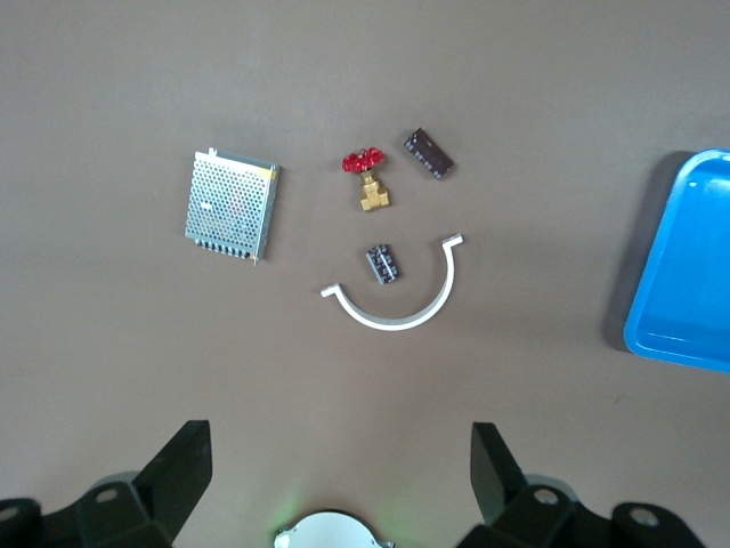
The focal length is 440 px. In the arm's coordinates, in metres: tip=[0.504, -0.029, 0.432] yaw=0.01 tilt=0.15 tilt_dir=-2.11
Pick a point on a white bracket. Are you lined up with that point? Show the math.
White bracket: at (386, 324)
Where the gripper would land: (386, 256)
Error right in the picture ≈ -0.002 m
Error up in the picture ≈ -0.094 m
Picture right, in the arm's axes = (cos(yaw), sin(yaw)) = (cos(0.01), sin(0.01)) = (1.000, 0.010)
Picture up, in the arm's axes = (-sin(yaw), cos(yaw)) = (-0.010, 1.000)
Move = error right × picture right + error up × picture up = -0.002 × (1.000, 0.010) + (-0.094) × (-0.010, 1.000) = (-0.001, -0.094) m
New position = tip + move = (0.504, -0.029) + (-0.001, -0.094) = (0.503, -0.123) m
Distance to move = √((-0.001)² + (-0.094)²) = 0.094 m
Lined up (within 0.02 m)? 0.094 ≥ 0.02, so no
